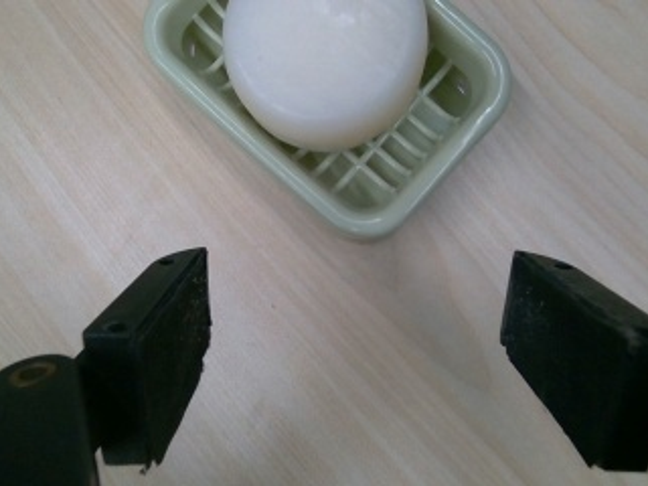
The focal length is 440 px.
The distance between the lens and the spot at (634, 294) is 18cm.
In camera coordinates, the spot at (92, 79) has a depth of 19cm.
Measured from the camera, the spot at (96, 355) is 6cm away.
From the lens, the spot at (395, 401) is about 18cm away.
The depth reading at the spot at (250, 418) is 19cm.
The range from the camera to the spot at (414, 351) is 18cm.
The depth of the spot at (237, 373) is 19cm.
